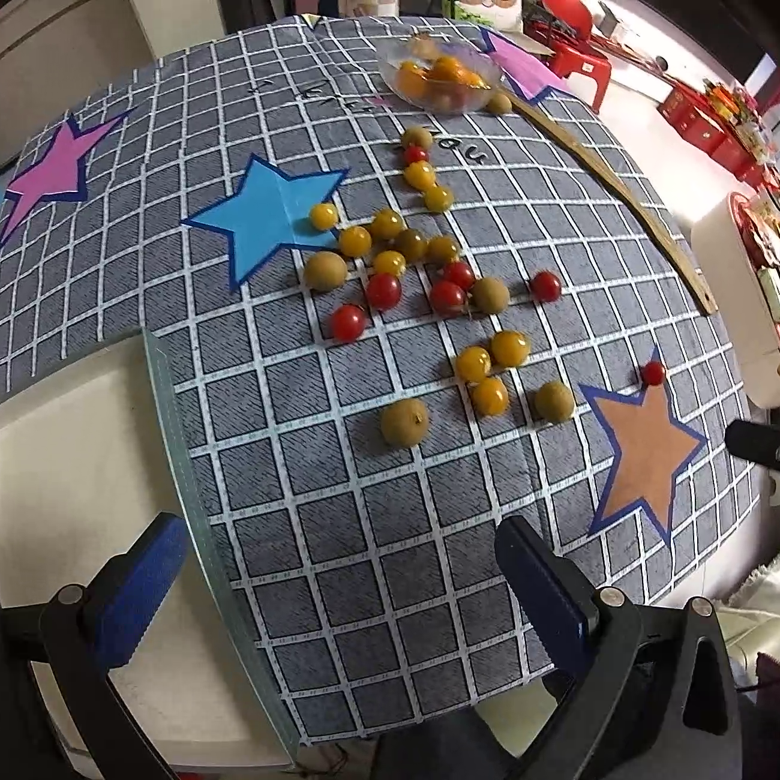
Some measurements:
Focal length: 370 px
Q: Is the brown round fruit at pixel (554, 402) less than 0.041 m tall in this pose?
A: Yep
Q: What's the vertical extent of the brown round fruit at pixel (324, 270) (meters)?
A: It stands 0.021 m high.
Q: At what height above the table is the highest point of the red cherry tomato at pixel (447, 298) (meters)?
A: Its top is 0.018 m up.
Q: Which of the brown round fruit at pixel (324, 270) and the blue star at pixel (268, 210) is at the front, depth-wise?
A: That's the brown round fruit.
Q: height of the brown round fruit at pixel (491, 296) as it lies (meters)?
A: It stands 0.020 m high.
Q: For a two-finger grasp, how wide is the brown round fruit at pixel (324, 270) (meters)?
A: Close to 0.026 m.
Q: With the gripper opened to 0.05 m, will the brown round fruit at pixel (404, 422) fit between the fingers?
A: Yep
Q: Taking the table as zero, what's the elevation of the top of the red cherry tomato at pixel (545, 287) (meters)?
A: It reaches 0.020 m.
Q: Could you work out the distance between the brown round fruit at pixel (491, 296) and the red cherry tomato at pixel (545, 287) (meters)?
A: I'd say 0.046 m.
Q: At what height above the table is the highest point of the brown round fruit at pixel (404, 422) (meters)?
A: Its top is 0.022 m up.
